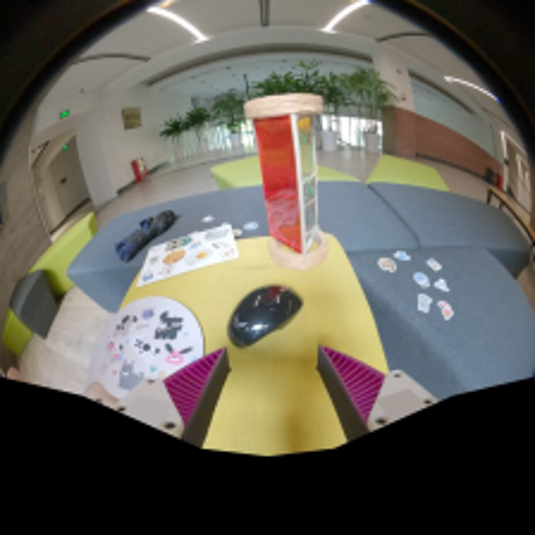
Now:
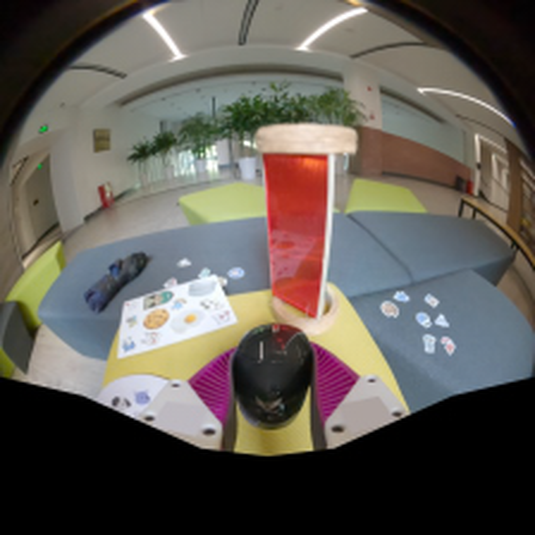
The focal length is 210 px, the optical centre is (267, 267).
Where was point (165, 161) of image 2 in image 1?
[200, 135]
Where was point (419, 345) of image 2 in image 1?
[412, 302]
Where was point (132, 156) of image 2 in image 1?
[165, 131]
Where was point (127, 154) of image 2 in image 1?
[160, 129]
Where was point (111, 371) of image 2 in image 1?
[128, 297]
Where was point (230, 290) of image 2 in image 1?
[241, 236]
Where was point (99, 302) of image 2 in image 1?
[128, 251]
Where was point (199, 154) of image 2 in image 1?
[234, 128]
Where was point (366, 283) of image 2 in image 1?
[370, 240]
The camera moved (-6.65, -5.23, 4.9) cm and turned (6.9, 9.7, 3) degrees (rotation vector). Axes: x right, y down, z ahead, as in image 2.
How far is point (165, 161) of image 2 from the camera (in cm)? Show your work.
Same point in image 1: (200, 135)
Lens distortion: too large to triangulate
Depth ≈ 483.4 cm
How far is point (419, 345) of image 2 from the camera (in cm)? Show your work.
Same point in image 1: (412, 302)
Lens distortion: too large to triangulate
Depth ≈ 27.7 cm
